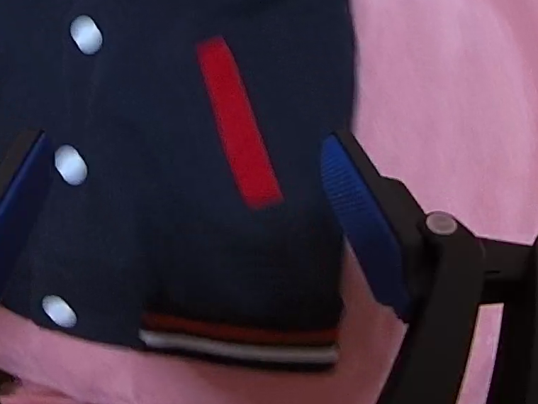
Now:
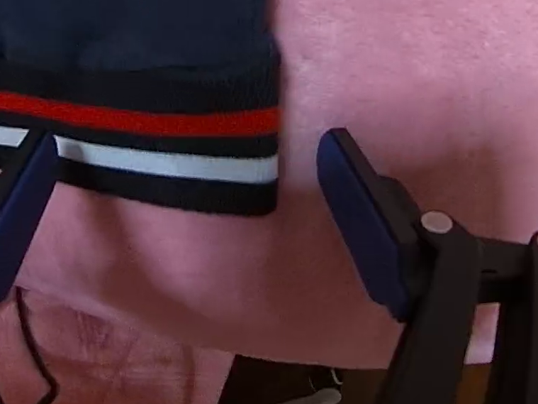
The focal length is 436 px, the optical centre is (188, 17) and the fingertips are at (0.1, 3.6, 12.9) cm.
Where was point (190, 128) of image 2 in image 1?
[283, 338]
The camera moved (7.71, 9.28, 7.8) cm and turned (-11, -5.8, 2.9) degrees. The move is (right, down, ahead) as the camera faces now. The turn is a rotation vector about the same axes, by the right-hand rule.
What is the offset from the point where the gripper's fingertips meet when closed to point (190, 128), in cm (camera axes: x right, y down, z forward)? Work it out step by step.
Match in image 1: (283, 338)
Lens distortion: too large to triangulate
Estimated depth ≈ 10.9 cm
Right of the camera = (x - centre x) × depth / focal length = (190 - 188) × 10.9 / 436 = 0.1 cm
Down from the camera = (y - centre y) × depth / focal length = (128 - 17) × 10.9 / 436 = 2.8 cm
Offset = (right, down, depth) - fingertips = (0.1, 2.8, 10.9) - (0.1, 3.6, 12.9) = (0.0, -0.8, -2.0) cm
Between the fingers? maybe
